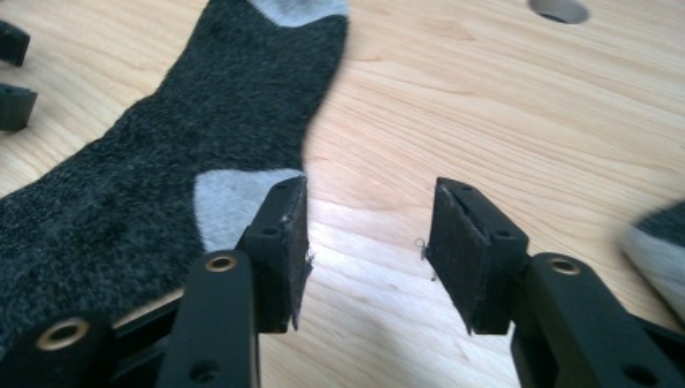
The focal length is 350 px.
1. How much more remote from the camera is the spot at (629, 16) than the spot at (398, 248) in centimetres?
about 13.1 cm
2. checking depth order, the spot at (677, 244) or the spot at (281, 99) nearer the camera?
the spot at (677, 244)
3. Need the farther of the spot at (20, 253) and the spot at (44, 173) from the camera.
the spot at (44, 173)
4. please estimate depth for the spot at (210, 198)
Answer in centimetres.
about 16.0 cm
